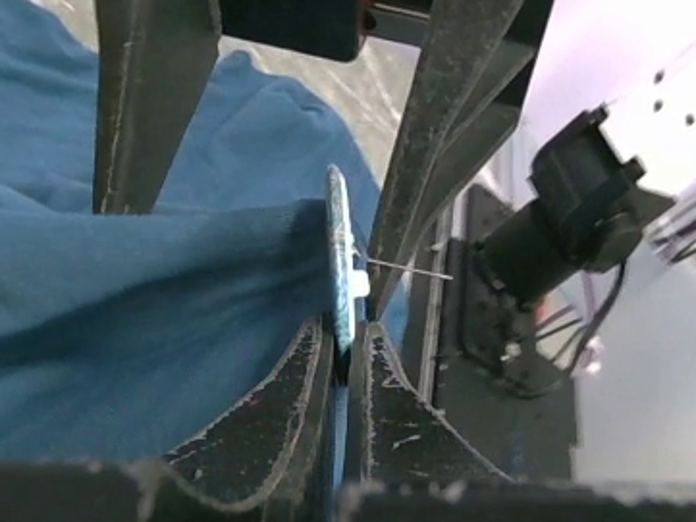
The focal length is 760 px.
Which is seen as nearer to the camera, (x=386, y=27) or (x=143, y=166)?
(x=143, y=166)

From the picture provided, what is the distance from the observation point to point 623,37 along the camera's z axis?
29.13 inches

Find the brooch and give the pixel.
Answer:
(338, 259)

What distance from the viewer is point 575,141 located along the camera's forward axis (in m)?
0.490

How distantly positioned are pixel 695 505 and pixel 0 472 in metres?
0.031

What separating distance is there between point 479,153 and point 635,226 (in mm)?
327

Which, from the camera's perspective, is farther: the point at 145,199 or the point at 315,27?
the point at 315,27

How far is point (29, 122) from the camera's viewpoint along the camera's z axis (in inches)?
15.57

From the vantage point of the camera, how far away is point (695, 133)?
17.45 inches

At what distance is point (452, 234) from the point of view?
0.592 metres

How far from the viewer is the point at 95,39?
46.8 centimetres

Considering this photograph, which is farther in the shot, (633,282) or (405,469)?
(633,282)

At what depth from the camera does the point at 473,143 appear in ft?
0.635

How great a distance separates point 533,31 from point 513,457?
34.7 cm

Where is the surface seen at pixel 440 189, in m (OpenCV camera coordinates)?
(0.023, -0.018, 0.185)

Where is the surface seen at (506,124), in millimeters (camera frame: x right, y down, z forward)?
(42, -36, 198)

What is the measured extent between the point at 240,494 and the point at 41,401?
186 millimetres

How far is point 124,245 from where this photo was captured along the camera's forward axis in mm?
199
